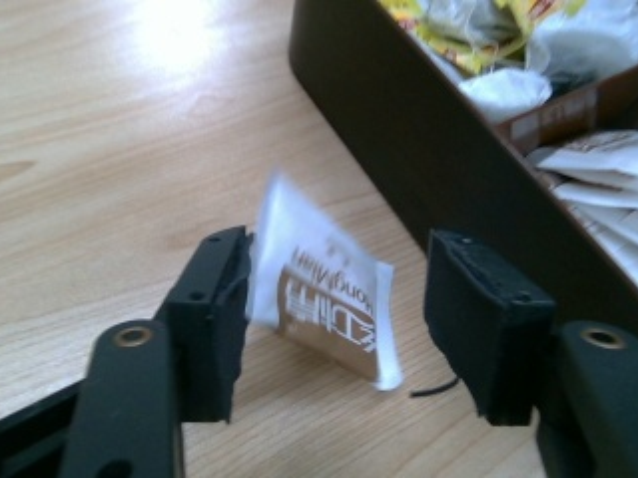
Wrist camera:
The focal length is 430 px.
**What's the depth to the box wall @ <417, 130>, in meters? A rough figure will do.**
Roughly 0.15m.

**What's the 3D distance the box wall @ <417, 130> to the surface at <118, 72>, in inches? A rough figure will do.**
Around 5in.

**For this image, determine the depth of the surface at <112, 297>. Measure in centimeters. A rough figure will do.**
Estimated at 14cm.

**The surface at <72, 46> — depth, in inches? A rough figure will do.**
It's roughly 8in from the lens.

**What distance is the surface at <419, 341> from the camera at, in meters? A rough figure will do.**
Somewhere near 0.16m.

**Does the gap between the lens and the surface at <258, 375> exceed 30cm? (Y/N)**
N

